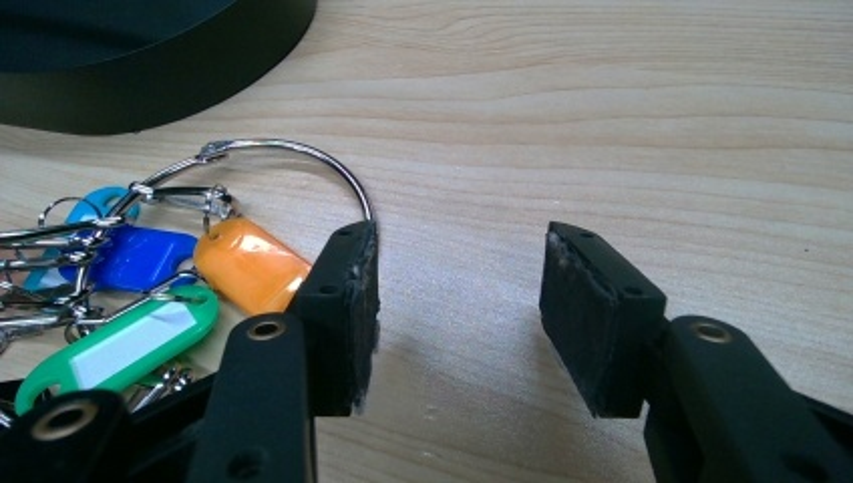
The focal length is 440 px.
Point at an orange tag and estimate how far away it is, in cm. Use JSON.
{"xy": [252, 268], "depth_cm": 12.7}
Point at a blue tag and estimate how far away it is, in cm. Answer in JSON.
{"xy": [143, 254], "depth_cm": 13.5}
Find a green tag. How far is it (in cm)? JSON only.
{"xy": [133, 345], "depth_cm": 11.1}
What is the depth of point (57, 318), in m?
0.120
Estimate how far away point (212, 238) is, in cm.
13.4
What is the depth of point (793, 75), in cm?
15.3
